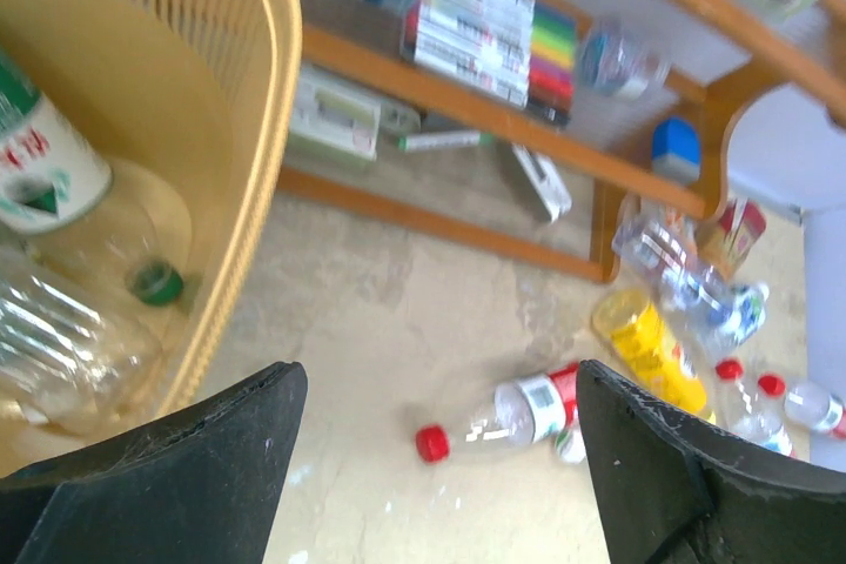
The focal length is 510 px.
Operator: To increase the gap between the green-label bottle at pixel 19,141 and the red-label bottle at pixel 511,411 by moving only the green-label bottle at pixel 19,141, do I sweep it right or left in the image?
Robot: left
Operator: If the red-label bottle at pixel 511,411 were removed, would the number of items to the left of the gripper, from the camera's view, go down?
Robot: no
Operator: Moving straight from the camera at a steady speed, which of the green-label bottle at pixel 19,141 or the red-label bottle at pixel 511,411 would be reached later?
Robot: the red-label bottle
Operator: Which side of centre, right or left, is the only one the green-label bottle at pixel 19,141 is present in?
Robot: left
